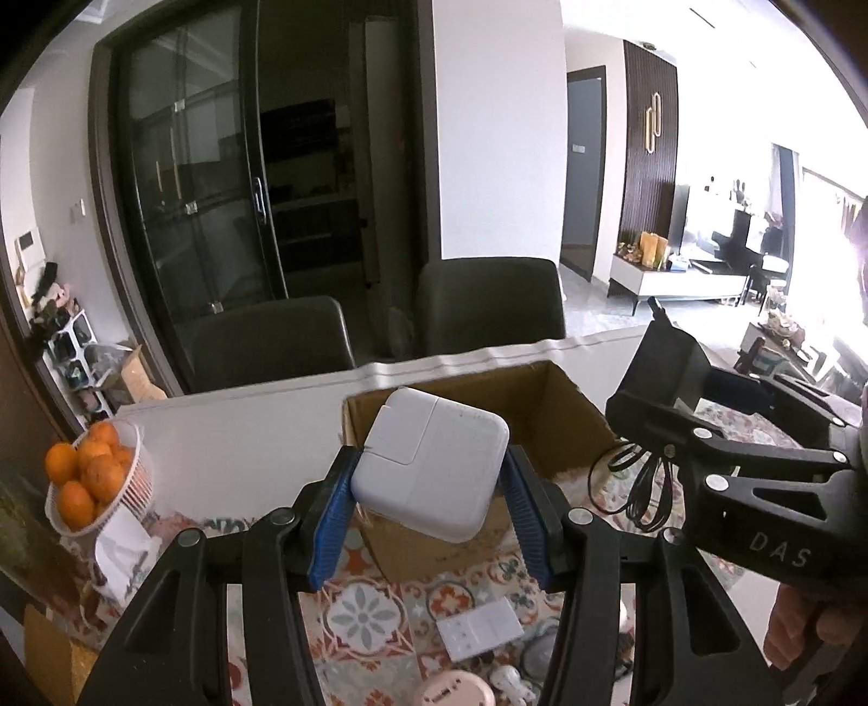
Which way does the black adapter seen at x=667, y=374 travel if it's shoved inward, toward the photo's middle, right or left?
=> left
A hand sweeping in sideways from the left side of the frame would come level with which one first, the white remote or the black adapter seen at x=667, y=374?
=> the white remote
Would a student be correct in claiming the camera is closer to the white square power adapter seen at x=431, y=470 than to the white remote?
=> yes
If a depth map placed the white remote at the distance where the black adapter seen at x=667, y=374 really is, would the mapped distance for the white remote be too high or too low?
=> too low
